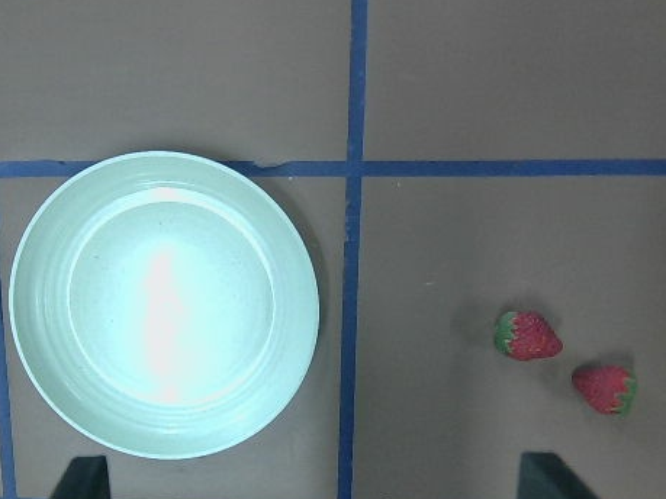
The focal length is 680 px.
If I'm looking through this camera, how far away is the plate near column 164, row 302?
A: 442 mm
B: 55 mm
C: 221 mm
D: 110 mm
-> A: 442 mm
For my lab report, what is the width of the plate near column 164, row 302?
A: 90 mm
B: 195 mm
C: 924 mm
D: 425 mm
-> B: 195 mm
